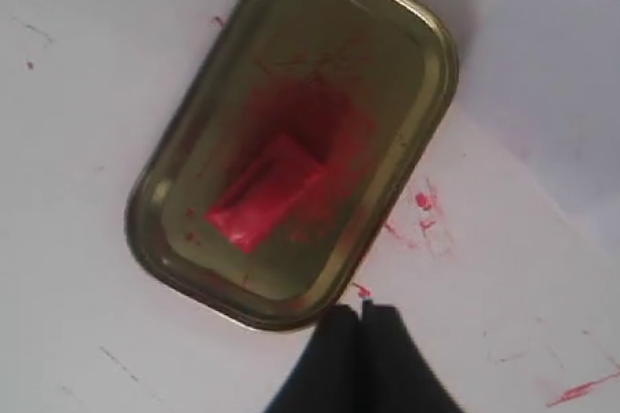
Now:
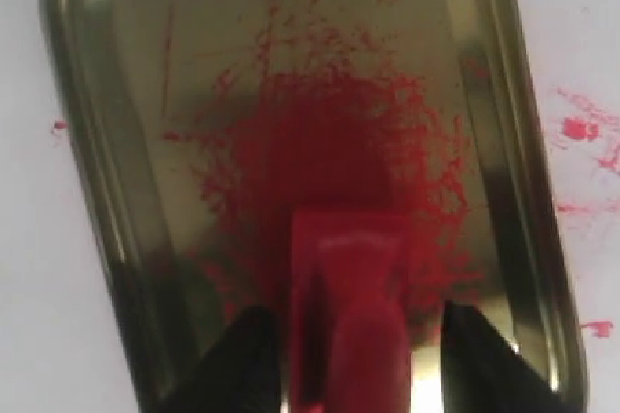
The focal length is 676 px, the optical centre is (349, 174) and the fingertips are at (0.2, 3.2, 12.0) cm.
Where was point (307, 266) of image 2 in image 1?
[271, 155]
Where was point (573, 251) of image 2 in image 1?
[378, 249]
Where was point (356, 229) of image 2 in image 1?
[302, 154]
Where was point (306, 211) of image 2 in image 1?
[288, 137]
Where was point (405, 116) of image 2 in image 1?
[357, 135]
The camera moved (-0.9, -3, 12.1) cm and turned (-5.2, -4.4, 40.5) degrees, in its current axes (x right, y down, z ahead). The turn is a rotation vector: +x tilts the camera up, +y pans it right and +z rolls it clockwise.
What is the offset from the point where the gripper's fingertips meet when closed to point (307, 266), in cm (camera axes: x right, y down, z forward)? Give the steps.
In image 1: (271, 155)
Lens distortion: small
Corrected for the turn = (271, 155) rotated by (5.2, 4.4, -40.5) degrees = (304, 136)
Shift in y = 136 - 266 = -130 px
Pixels from centre = 136 - 174 = -38 px
Depth = (focal length * move down - pixels from centre * move ahead) / shift = (676 * (-3) - (-38) * 12.1) / (-130) = (-2028 - (-459.8)) / (-130) = -1568.2 / (-130) = 12.1 cm
Right of the camera = (x - centre x) * depth / focal length = (307 - 349) * 12.1 / 676 = -0.8 cm
Down from the camera = (y - centre y) * depth / focal length = (266 - 174) * 12.1 / 676 = 1.6 cm
Offset = (right, down, depth) - fingertips = (-0.8, 1.6, 12.1) - (0.2, 3.2, 12.0) = (-1.0, -1.6, 0.1) cm
Would the fingertips close on that exact spot? maybe
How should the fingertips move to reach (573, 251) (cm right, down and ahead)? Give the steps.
In image 1: (378, 249)
Lens distortion: small
Corrected for the turn = (378, 249) rotated by (5.2, 4.4, -40.5) degrees = (447, 138)
Shift in x = 447 - 573 = -126 px
Pixels from centre = 447 - 349 = 98 px
Depth = (focal length * move right - pixels from centre * move ahead) / shift = (676 * (-0.9) - 98 * 12.1) / (-126) = (-608.4 - 1185.8) / (-126) = -1794.2 / (-126) = 14.2 cm
Right of the camera = (x - centre x) * depth / focal length = (573 - 349) * 14.2 / 676 = 4.7 cm
Down from the camera = (y - centre y) * depth / focal length = (251 - 174) * 14.2 / 676 = 1.6 cm
Offset = (right, down, depth) - fingertips = (4.7, 1.6, 14.2) - (0.2, 3.2, 12.0) = (4.5, -1.6, 2.2) cm
Would the fingertips close on that exact spot? no
